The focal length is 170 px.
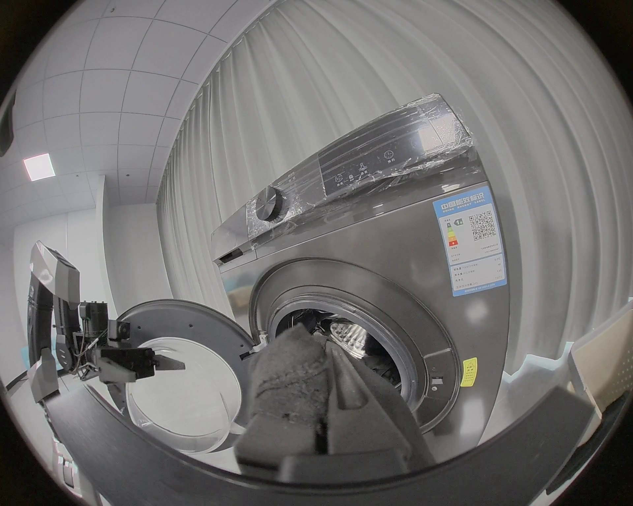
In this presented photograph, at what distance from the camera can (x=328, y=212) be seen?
0.227 meters

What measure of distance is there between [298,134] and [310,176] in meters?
0.699

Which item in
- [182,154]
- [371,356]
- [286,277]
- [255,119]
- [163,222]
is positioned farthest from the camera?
[163,222]

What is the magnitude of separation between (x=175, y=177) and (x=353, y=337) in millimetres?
2788

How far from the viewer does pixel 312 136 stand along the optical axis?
2.324 ft

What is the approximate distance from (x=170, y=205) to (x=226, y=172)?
1986mm

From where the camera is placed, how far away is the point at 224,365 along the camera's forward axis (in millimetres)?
330

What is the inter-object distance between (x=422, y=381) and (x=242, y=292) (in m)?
0.408

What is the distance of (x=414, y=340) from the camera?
201 mm

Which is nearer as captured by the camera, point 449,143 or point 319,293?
point 449,143

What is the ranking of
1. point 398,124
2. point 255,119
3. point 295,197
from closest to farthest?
1. point 398,124
2. point 295,197
3. point 255,119

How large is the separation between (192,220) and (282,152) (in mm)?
1322

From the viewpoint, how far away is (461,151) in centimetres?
12.4

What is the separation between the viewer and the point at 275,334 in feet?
1.171

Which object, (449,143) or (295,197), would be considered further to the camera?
(295,197)

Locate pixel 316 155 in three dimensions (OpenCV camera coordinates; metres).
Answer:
(-0.001, -0.141, 0.231)

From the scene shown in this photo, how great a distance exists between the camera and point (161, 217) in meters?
2.668

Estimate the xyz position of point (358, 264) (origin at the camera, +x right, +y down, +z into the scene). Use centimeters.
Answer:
(5.4, 1.5, 21.9)

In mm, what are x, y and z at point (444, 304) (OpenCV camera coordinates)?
(149, 62, 167)

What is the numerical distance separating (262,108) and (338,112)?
0.539 meters

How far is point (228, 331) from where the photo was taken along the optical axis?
0.355m

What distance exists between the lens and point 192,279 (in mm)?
1748

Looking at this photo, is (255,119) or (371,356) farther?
(255,119)
